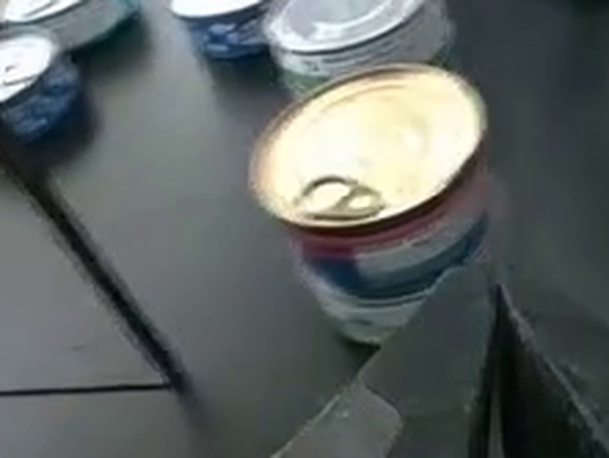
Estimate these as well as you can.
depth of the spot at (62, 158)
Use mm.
520 mm

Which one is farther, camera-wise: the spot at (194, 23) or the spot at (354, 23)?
The spot at (194, 23)

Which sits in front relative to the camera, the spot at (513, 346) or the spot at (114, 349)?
The spot at (513, 346)

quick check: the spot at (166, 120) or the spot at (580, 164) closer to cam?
The spot at (580, 164)

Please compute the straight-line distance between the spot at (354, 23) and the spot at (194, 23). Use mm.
157 mm

